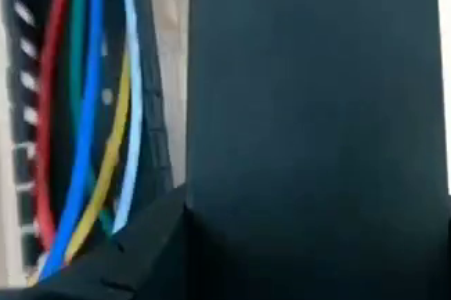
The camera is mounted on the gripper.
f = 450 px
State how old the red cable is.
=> The photo can't show how old the red cable is.
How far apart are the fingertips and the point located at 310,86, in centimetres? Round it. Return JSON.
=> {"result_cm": 4}
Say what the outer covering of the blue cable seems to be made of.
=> It seems to be made of plastic or rubber.
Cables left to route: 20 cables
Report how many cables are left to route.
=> There are 20 cables left to route.
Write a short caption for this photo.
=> Colorful cables beside a dark panel
